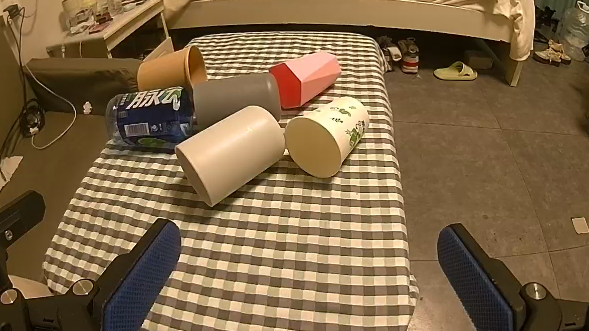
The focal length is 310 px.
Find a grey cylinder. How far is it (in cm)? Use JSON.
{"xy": [217, 98], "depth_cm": 35.0}
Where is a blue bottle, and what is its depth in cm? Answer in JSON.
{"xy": [156, 119], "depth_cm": 34.3}
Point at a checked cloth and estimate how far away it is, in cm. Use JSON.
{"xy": [292, 277], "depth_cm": 24.9}
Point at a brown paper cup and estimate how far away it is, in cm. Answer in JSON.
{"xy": [181, 67], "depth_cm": 39.1}
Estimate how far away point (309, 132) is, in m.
0.312
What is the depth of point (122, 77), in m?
0.724
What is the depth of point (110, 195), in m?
0.311
